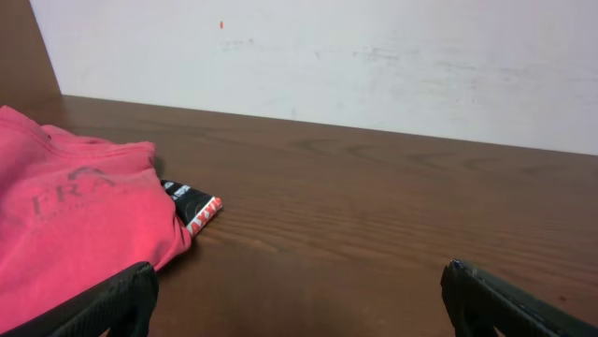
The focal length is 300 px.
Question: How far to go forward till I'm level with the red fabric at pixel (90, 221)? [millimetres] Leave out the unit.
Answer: 132

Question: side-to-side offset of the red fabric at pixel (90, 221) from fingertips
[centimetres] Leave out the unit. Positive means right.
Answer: -17.3

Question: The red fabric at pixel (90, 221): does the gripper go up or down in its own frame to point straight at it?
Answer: down

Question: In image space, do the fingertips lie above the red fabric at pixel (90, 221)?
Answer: no

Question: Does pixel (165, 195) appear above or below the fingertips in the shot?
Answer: above

